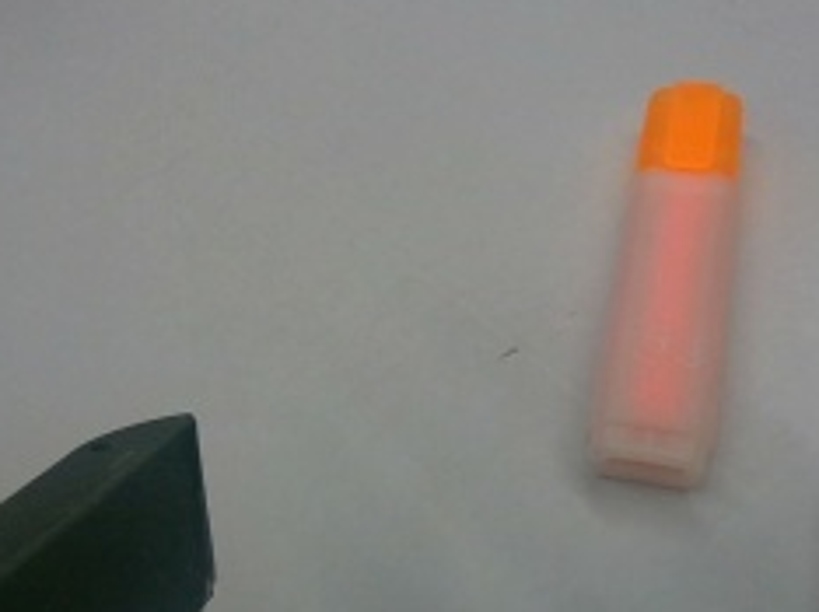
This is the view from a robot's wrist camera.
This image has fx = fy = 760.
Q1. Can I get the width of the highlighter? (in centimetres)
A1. 2.5 cm

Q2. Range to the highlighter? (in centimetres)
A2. 16.4 cm

